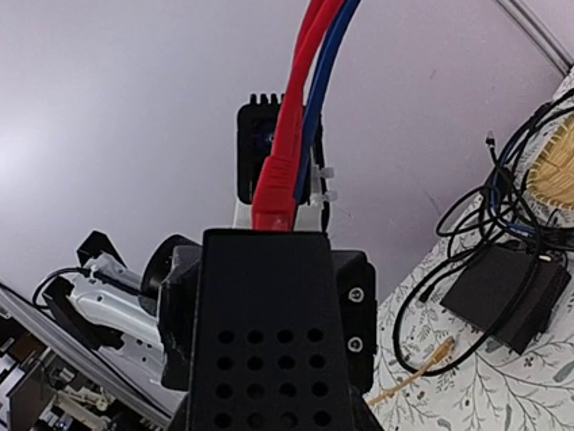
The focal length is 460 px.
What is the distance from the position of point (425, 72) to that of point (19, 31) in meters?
0.715

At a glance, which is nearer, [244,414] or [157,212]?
[244,414]

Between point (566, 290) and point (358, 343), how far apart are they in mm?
349

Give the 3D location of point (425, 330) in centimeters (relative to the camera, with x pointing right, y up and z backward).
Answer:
(18.9, -15.8, -60.2)

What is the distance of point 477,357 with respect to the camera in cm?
48.0

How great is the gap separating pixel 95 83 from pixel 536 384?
2.479 feet

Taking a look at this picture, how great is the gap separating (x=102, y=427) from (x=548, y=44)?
5.259ft

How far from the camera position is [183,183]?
76.0 cm

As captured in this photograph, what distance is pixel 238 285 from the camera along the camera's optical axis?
94 millimetres

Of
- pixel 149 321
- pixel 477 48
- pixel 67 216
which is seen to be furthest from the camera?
pixel 67 216

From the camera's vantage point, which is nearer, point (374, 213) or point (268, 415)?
point (268, 415)

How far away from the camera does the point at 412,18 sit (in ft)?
2.293

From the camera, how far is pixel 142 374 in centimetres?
85.6

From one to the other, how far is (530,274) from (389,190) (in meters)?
0.352

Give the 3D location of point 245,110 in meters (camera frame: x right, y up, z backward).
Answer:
(-0.020, 0.051, -0.218)

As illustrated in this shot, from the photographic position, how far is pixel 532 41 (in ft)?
2.327

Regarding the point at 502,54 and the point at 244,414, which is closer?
the point at 244,414

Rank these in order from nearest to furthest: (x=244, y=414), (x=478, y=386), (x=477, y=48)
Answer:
(x=244, y=414) → (x=478, y=386) → (x=477, y=48)

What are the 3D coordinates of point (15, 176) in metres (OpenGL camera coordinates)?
(-0.500, 0.063, -0.749)

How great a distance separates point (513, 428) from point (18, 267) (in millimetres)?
857

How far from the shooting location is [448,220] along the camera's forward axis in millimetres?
767

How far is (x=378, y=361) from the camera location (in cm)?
64.9

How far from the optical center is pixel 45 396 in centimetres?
100.5
